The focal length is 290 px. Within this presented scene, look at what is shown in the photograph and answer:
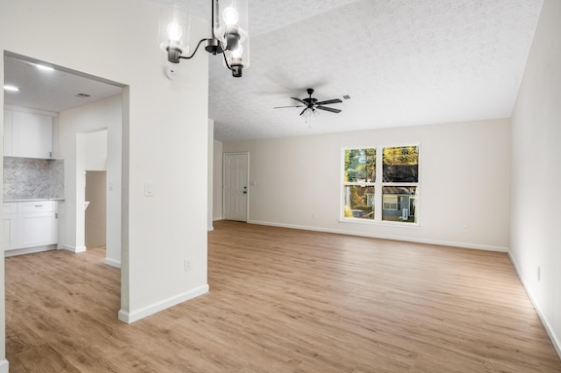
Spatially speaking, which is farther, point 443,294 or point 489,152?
point 489,152

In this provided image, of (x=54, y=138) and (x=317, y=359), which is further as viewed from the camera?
(x=54, y=138)

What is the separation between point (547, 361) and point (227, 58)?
9.36 feet

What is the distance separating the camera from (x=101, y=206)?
527 cm

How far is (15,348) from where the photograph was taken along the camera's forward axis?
2.08m

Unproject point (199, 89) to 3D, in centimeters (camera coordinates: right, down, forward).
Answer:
(-83, -99, 302)

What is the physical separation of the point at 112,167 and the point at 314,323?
3.49 meters

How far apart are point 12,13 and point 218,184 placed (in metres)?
7.33

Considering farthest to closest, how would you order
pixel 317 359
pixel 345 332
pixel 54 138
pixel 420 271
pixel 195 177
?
pixel 54 138 > pixel 420 271 > pixel 195 177 > pixel 345 332 > pixel 317 359

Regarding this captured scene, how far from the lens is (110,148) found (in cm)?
424

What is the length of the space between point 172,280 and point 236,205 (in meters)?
6.12

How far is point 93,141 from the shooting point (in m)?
5.27

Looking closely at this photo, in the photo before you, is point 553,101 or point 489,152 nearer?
point 553,101

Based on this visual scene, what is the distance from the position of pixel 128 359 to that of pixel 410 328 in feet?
7.02

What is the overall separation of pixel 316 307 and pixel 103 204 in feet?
14.4

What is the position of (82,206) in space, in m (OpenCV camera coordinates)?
(-3.32, 0.35, 4.92)

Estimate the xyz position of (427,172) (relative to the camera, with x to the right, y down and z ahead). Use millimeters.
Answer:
(2975, -271, 5869)

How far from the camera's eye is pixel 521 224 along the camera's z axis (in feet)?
12.2

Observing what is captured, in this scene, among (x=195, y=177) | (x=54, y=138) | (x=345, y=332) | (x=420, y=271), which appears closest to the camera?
(x=345, y=332)

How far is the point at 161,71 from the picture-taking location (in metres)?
2.68

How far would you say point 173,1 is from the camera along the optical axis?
105 inches

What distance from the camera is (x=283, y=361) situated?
75.5 inches

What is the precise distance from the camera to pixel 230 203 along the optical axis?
904 centimetres
